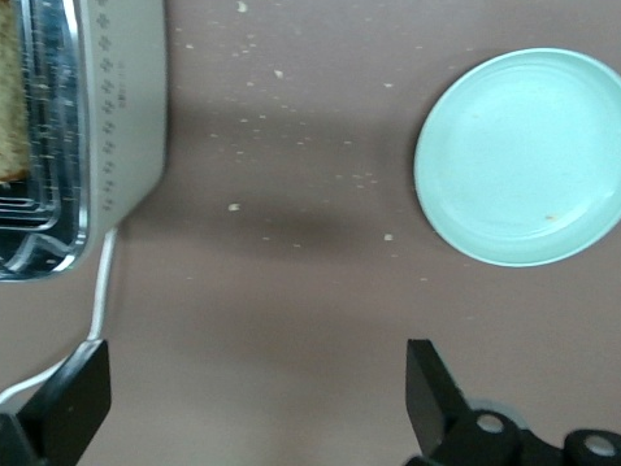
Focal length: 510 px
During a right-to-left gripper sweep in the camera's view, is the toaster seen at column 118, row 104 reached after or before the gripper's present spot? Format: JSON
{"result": "after"}
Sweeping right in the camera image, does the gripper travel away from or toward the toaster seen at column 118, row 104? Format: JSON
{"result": "away from"}
